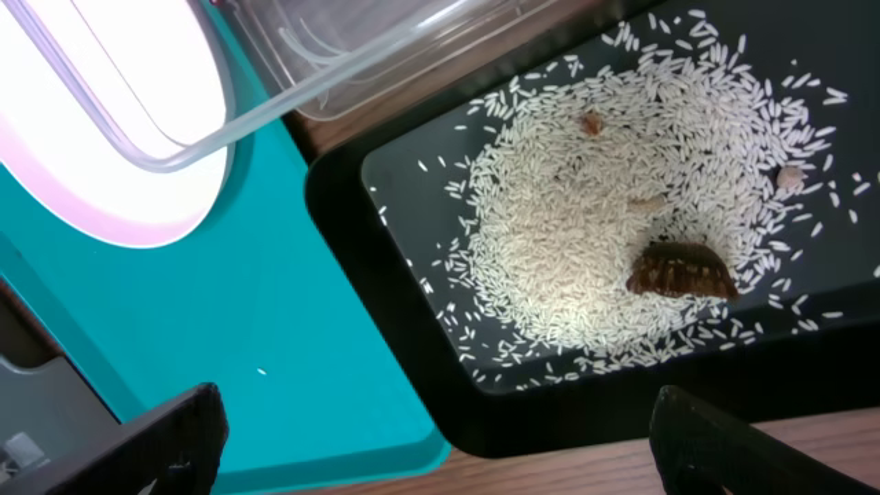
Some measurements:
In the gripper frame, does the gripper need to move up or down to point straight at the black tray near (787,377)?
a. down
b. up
a. down

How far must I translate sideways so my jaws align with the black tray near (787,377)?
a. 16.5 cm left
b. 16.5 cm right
b. 16.5 cm right

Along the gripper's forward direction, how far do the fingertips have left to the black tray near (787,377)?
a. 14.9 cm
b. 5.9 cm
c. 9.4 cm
c. 9.4 cm

